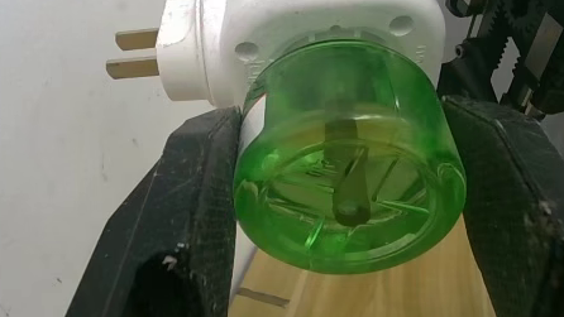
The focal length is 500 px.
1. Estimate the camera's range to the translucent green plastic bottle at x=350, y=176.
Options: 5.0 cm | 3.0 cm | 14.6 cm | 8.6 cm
8.6 cm
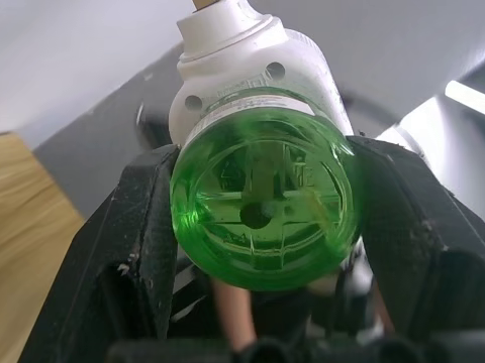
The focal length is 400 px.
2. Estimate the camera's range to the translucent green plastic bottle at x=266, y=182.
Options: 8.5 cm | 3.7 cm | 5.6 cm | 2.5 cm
8.5 cm
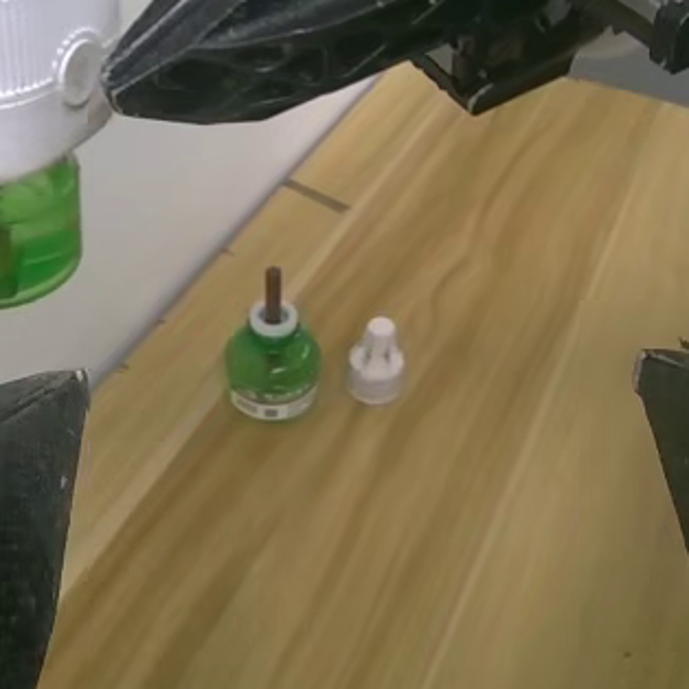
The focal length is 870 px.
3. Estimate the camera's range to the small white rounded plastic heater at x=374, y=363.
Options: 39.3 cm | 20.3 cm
39.3 cm
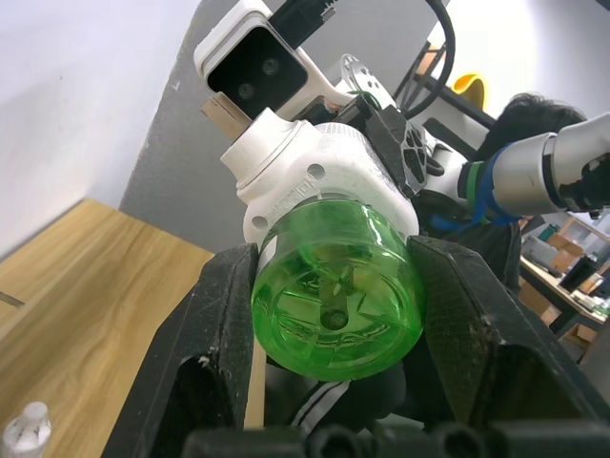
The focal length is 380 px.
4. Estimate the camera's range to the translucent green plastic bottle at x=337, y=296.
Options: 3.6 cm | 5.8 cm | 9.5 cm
9.5 cm
